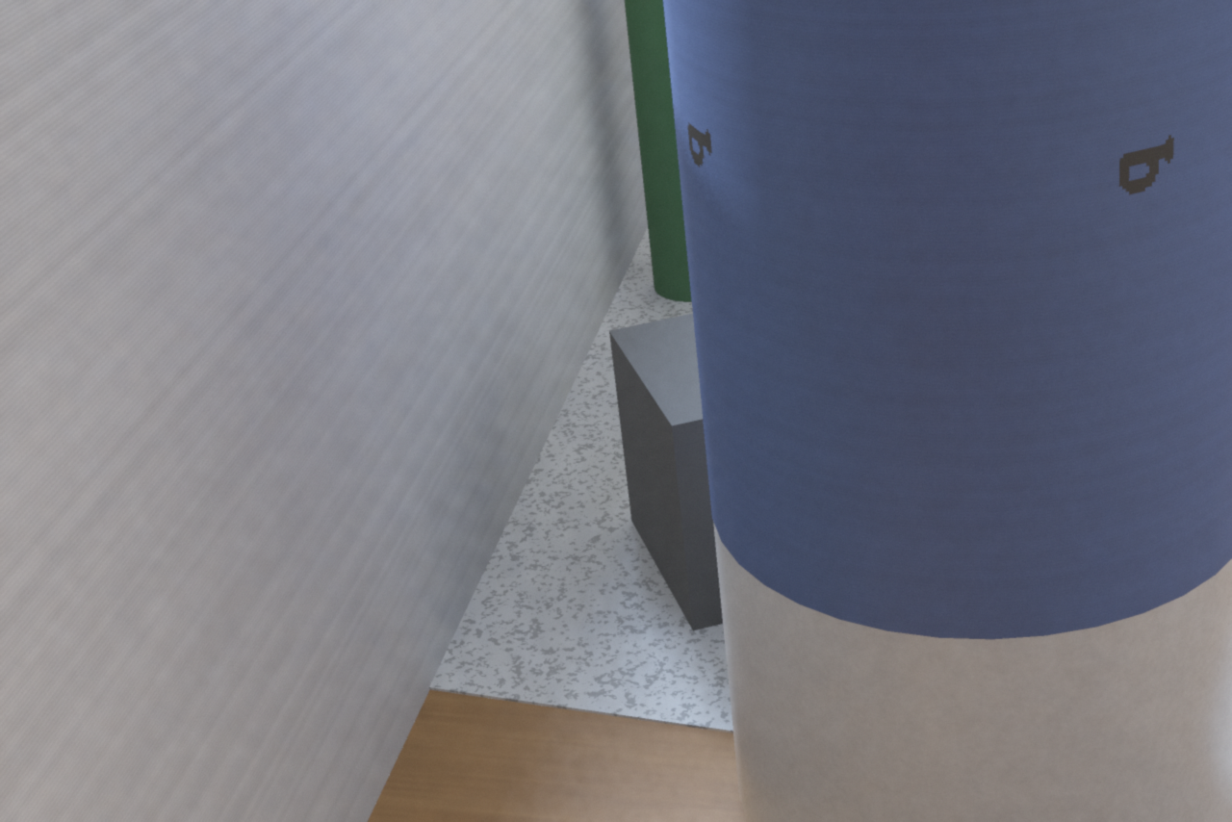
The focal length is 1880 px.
What's the distance from my viewpoint to pixel (681, 293), in m? Digits only.
0.362
Work out how far pixel (1165, 432) is from pixel (523, 329). Use m. Digits only.
0.143
Taking depth into account, what's the distance between pixel (1066, 811) and pixel (681, 293), in m? Digits only.
0.181
Tell me which of pixel (523, 329) and pixel (1066, 811) sits nearer to the lens.
pixel (1066, 811)
